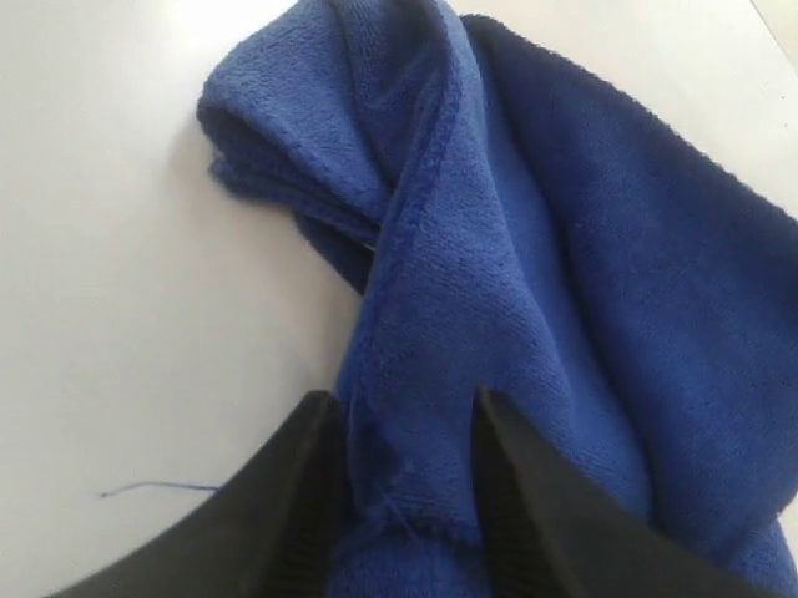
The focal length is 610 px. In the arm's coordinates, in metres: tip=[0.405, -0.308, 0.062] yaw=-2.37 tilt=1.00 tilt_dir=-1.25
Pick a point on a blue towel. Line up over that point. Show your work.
Blue towel: at (541, 248)
Spot straight below the gripper: (348, 455)
Offset right in the image ~ 0.061 m
Offset up in the image ~ 0.068 m
Image right, in the arm's axes = (cos(yaw), sin(yaw)) = (cos(-2.37), sin(-2.37)) = (-0.717, -0.697)
Image up, in the arm's axes = (-sin(yaw), cos(yaw)) = (0.697, -0.717)
Move = offset right * image right + offset up * image up = 0.061 * (-0.717, -0.697) + 0.068 * (0.697, -0.717) = (0.004, -0.091) m
Target = tip + move = (0.405, -0.308) + (0.004, -0.091) = (0.409, -0.399) m
Distance to move = sqrt(0.004**2 + (-0.091)**2) = 0.091 m
Lined up already (within 0.02 m)? 0.091 >= 0.02, so no
